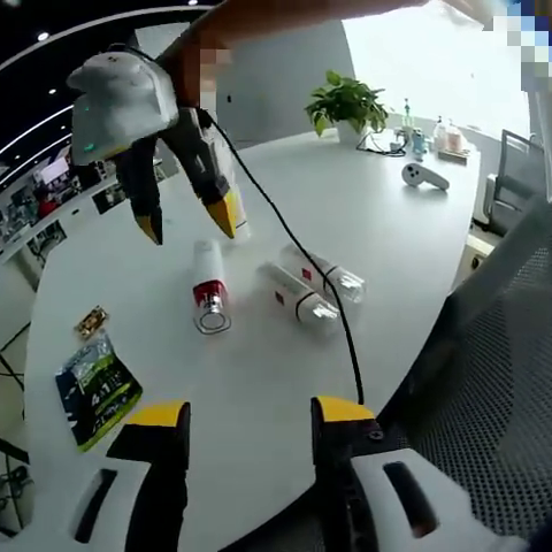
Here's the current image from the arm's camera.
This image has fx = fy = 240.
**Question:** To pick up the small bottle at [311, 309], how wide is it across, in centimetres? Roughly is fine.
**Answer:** That'd be about 3 centimetres.

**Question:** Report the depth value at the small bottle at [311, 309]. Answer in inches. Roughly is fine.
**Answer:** It's about 9 inches away.

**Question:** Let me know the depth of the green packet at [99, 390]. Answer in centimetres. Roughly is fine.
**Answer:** 24 centimetres.

